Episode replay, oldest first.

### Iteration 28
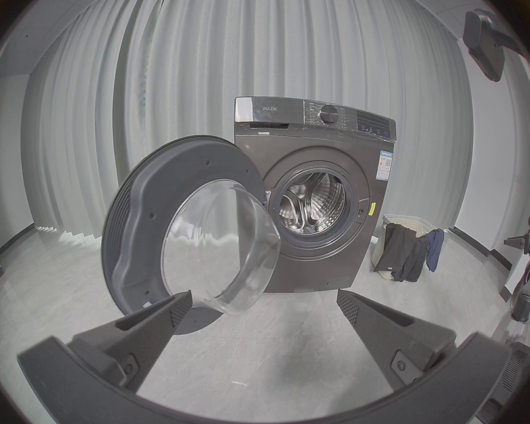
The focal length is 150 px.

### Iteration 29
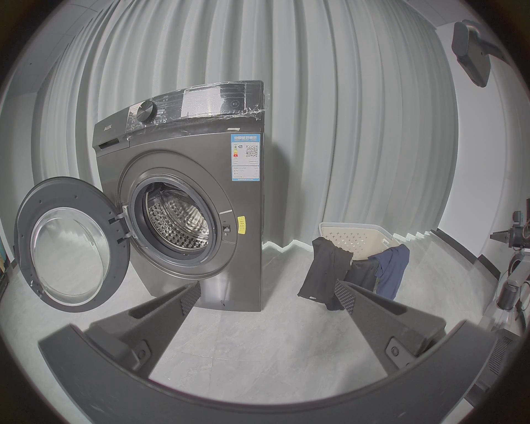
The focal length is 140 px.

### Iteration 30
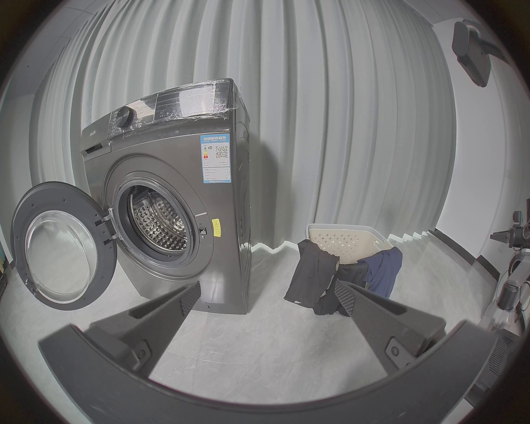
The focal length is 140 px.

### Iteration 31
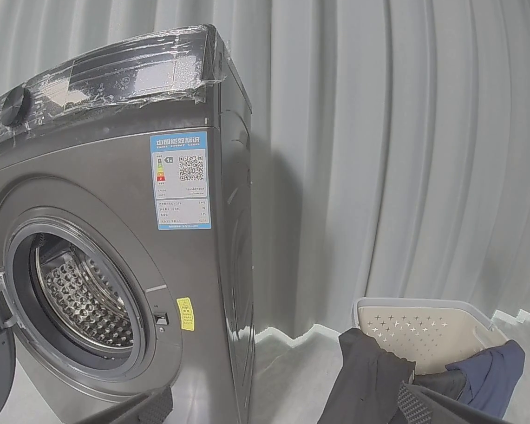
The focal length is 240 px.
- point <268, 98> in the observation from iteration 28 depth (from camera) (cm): 41.4
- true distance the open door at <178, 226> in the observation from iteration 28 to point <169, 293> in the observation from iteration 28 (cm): 12.4
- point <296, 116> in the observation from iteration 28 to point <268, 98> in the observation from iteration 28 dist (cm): 10.4
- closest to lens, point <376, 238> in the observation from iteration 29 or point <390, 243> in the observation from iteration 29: point <390, 243> in the observation from iteration 29
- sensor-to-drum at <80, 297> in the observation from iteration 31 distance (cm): 57.0
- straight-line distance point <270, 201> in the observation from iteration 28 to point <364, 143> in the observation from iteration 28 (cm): 39.4
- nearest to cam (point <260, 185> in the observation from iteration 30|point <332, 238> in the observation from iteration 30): point <332, 238> in the observation from iteration 30
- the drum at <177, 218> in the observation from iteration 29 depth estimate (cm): 69.0
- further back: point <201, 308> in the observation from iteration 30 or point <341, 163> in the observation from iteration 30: point <341, 163> in the observation from iteration 30
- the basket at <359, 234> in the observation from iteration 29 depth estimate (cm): 68.6
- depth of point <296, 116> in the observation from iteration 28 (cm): 42.7
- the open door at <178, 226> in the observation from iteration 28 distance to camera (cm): 22.3
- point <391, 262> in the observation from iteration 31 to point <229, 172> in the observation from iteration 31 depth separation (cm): 51.4
